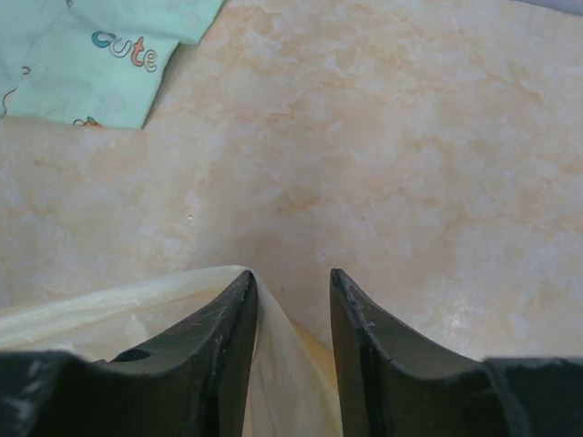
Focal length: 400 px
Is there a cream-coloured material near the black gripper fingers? Yes, there is a cream-coloured material by the gripper fingers.
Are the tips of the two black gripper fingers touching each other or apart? The tips of the two black fingers are apart.
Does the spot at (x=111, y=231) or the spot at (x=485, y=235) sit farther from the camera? The spot at (x=111, y=231)
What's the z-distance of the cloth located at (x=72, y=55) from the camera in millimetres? 450 mm
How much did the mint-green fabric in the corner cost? I can't tell the fabric's price from the photo.
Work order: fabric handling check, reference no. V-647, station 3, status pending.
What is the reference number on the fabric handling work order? The reference number is V-647.
